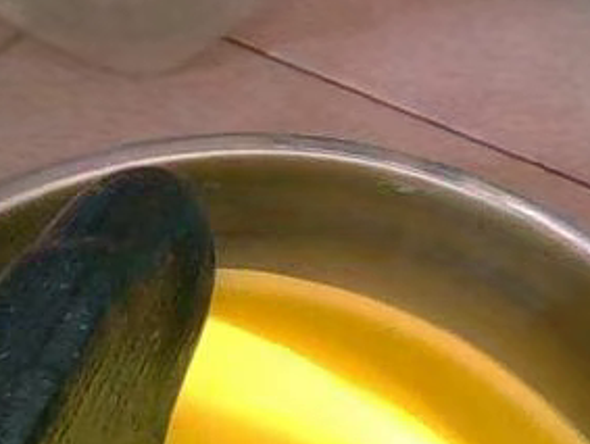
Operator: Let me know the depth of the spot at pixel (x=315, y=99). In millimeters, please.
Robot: 218
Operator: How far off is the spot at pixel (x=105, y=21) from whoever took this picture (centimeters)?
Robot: 21
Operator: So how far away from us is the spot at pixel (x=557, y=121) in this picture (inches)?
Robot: 9
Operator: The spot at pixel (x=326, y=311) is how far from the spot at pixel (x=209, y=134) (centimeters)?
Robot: 8
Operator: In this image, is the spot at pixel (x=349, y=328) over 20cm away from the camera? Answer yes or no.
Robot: No
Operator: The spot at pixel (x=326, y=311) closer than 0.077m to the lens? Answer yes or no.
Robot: No
